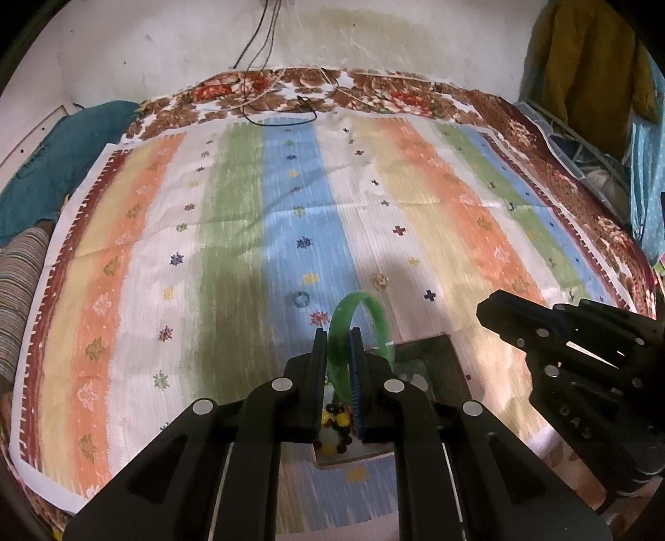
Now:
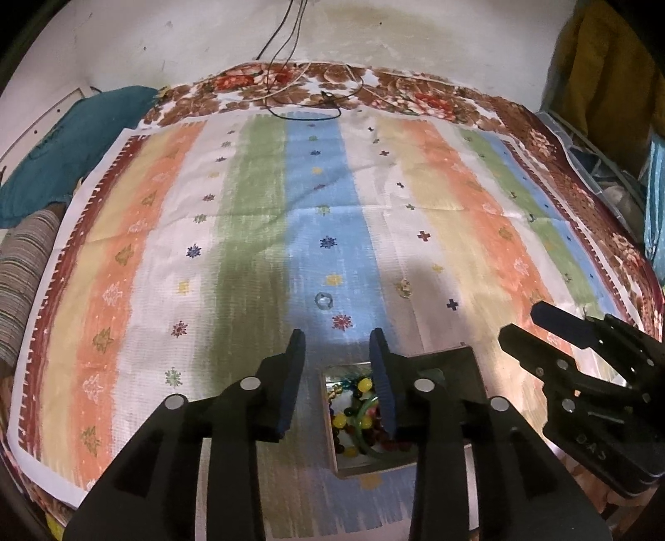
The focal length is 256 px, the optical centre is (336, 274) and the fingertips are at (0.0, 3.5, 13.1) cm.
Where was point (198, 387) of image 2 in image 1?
[185, 388]
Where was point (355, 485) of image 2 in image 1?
[341, 479]
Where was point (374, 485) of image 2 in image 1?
[360, 477]
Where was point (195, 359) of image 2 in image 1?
[181, 362]
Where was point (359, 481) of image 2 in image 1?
[345, 475]
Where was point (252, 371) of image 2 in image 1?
[235, 370]
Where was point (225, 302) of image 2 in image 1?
[208, 306]
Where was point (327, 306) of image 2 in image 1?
[304, 304]
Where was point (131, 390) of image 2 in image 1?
[124, 395]
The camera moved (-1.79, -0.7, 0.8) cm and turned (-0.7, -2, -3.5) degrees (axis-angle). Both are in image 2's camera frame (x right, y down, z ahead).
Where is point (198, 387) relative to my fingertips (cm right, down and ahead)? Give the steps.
In image 1: (185, 388)
Lens distortion: too large to triangulate
Depth ≈ 21.5 cm
Right of the camera ≈ -14.2 cm
Down from the camera ≈ 11.5 cm
From the fingertips = (right, down, depth) - fingertips = (-14.2, 11.5, 21.5) - (0.0, 3.5, 13.1) = (-14.2, 8.0, 8.4) cm
Would the fingertips close on that exact spot? no
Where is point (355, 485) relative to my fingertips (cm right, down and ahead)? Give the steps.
In image 1: (341, 479)
Lens distortion: too large to triangulate
Depth ≈ 17.9 cm
Right of the camera ≈ 1.7 cm
Down from the camera ≈ 19.7 cm
From the fingertips = (right, down, depth) - fingertips = (1.7, 19.7, 17.9) - (0.0, 3.5, 13.1) = (1.7, 16.2, 4.8) cm
Would the fingertips close on that exact spot? no
